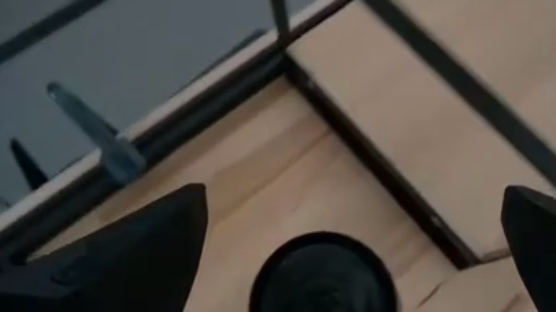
[request] Which one is more in the foreground, pixel x=29, y=0 or pixel x=248, y=233?
[reply] pixel x=248, y=233
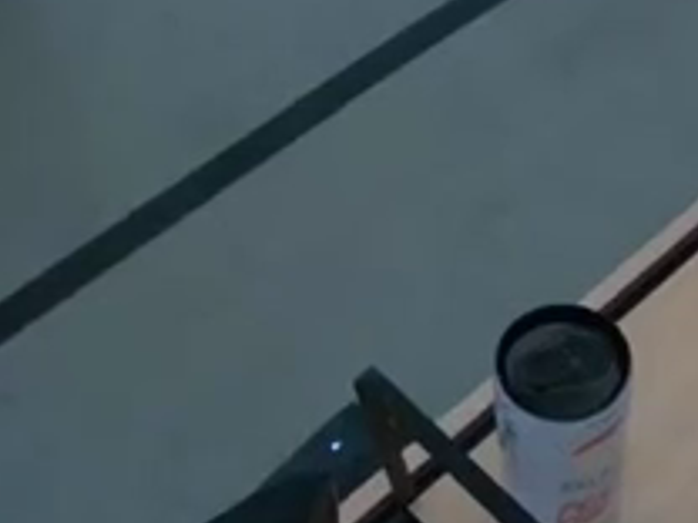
[request] Which one is more in the foreground, pixel x=374, y=373 or pixel x=199, y=162?
[reply] pixel x=374, y=373
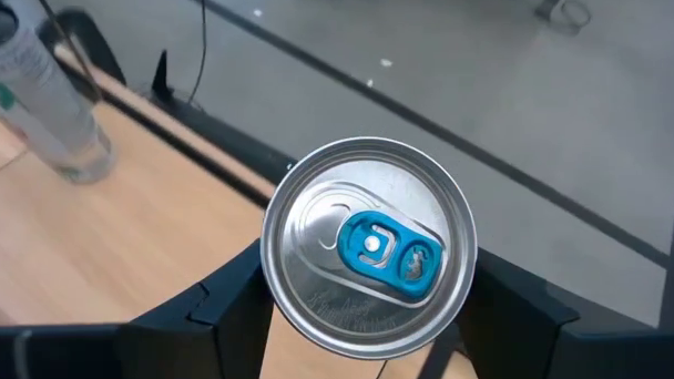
[request] Which one is more in the foreground, pixel x=191, y=109 or pixel x=325, y=77?
[reply] pixel x=191, y=109
